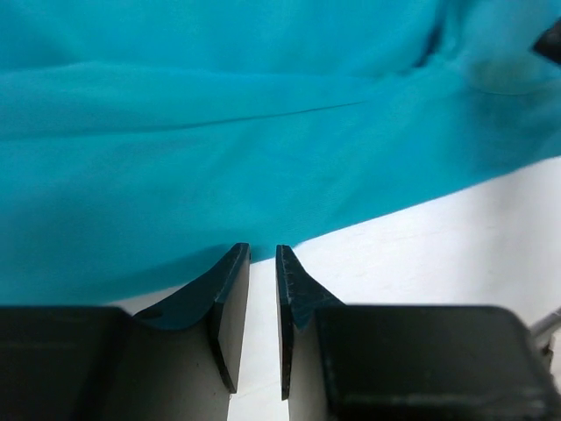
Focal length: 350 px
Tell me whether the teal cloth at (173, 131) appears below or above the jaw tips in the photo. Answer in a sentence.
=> In the photo, the teal cloth at (173, 131) is above the jaw tips.
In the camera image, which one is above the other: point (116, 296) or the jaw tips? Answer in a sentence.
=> The jaw tips appear above point (116, 296) in the camera image.
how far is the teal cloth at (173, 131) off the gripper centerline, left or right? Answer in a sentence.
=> The lateral shift required before the jaws line up with the teal cloth is 3.9 centimeters to the left.
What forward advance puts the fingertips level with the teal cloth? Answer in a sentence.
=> Looking down the gripper's axis, the fingertips are behind the teal cloth by 4.2 centimeters.
